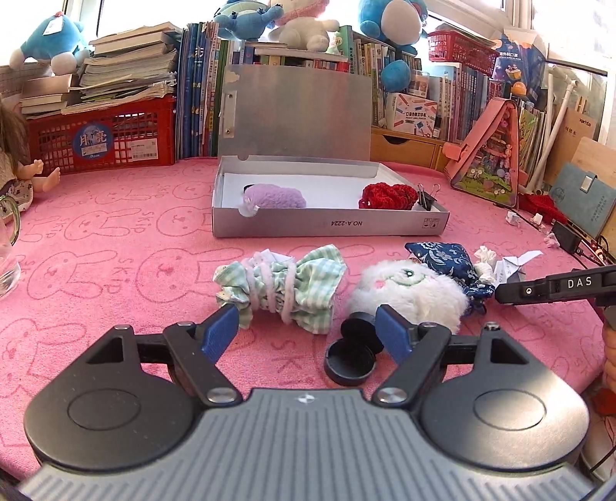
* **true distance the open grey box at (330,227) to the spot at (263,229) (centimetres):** 7.4
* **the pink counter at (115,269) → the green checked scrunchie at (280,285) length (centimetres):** 16.8
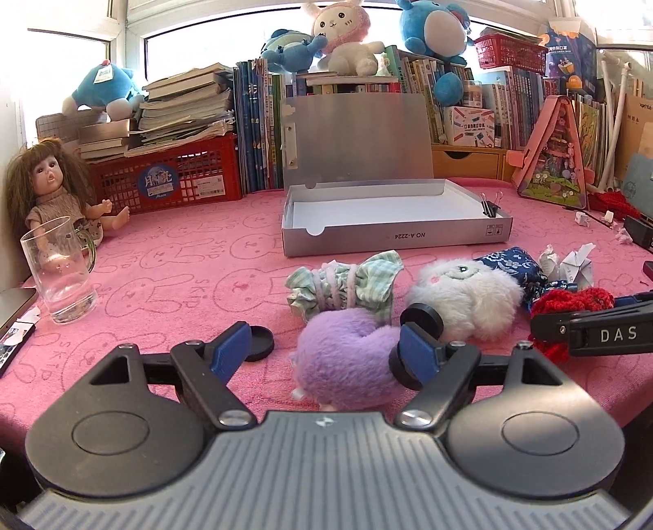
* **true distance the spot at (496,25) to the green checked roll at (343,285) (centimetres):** 99.4
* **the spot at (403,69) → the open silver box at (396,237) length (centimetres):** 50.8
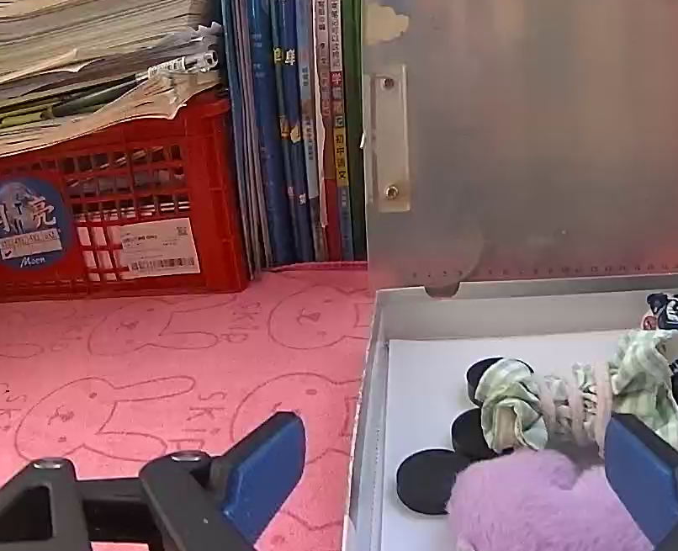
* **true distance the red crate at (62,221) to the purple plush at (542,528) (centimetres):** 41.7
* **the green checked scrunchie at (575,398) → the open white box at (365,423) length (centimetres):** 8.8
